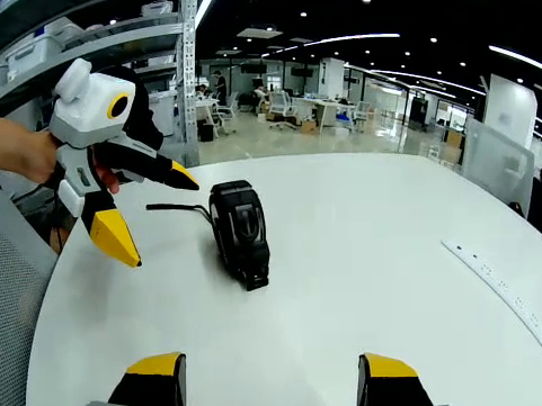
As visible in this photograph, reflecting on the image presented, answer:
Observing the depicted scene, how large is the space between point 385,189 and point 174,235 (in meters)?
0.402

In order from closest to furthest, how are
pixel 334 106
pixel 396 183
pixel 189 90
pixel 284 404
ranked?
pixel 284 404, pixel 396 183, pixel 189 90, pixel 334 106

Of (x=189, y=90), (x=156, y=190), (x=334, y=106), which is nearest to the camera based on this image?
(x=156, y=190)

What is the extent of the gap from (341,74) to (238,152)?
385.1 cm

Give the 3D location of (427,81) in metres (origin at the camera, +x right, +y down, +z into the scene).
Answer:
(3.879, -3.282, 4.517)

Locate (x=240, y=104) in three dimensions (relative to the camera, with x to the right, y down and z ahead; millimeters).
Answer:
(-744, -2484, 5535)

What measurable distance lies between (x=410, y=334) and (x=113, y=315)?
0.284 meters

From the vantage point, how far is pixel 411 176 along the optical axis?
0.552m

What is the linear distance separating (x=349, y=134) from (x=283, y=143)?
1.648 metres

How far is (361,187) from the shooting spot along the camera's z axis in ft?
1.466

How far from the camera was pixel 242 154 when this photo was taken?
308.6 cm

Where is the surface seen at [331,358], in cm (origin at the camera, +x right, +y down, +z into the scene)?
(4.8, 11.9, 15.2)

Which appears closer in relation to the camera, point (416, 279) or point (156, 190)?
point (416, 279)

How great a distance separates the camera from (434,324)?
0.562 ft

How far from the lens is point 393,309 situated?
0.632 ft

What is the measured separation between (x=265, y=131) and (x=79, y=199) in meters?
4.523

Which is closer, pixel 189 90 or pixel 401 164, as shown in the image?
pixel 401 164

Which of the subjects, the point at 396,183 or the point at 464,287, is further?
the point at 396,183

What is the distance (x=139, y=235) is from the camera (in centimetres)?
29.2

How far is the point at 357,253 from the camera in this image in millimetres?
268

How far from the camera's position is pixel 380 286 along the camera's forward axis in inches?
8.72

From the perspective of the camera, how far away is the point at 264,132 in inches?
171.39

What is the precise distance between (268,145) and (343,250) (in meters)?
3.351
